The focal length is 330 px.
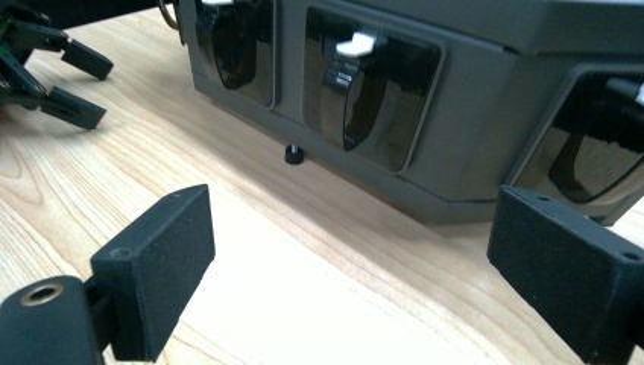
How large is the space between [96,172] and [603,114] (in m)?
0.270

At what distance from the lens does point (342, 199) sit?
212 mm

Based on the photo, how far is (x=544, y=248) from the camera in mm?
78

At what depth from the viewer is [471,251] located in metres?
0.190

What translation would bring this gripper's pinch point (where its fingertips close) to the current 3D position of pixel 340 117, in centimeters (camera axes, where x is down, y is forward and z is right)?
(-3.6, 3.6, 0.0)

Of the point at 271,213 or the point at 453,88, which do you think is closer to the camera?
the point at 453,88

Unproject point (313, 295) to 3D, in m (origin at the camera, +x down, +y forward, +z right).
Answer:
(0.055, 0.161, -0.004)

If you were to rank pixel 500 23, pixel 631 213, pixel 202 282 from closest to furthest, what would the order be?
1. pixel 500 23
2. pixel 202 282
3. pixel 631 213

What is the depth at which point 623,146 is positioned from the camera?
0.134 metres

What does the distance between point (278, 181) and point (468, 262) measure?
0.405 feet

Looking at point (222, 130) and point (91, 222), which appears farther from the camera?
point (222, 130)

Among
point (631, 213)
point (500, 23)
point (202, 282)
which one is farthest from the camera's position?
point (631, 213)

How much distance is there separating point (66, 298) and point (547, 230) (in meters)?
0.099

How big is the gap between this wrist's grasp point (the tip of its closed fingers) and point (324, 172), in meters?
0.116

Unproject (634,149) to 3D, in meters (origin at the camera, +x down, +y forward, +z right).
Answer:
(-0.013, 0.133, 0.126)

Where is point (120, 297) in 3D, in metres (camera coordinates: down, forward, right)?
(0.022, 0.062, -0.038)

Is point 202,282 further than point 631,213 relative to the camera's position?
No

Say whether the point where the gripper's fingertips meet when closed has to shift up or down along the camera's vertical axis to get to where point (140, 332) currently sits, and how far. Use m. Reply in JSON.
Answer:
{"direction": "down", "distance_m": 0.023}

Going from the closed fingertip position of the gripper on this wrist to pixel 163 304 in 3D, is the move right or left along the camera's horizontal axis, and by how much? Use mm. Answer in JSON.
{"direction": "left", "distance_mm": 42}

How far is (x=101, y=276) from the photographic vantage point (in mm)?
61

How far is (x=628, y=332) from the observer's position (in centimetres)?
6.3

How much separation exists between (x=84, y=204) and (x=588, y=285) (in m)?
0.229

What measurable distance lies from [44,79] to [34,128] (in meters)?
0.078

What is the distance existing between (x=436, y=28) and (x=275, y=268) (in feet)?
0.432

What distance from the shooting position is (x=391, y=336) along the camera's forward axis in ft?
0.492

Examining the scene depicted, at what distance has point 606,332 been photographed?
64 millimetres

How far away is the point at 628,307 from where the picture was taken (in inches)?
2.44
